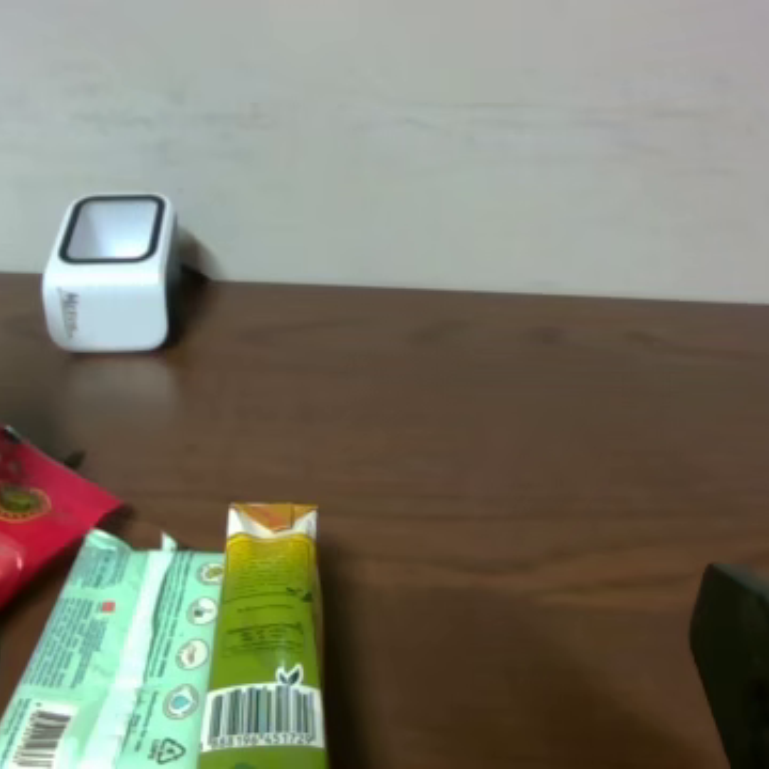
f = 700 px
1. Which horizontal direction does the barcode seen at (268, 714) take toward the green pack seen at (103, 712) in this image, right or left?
left
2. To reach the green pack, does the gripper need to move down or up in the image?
down
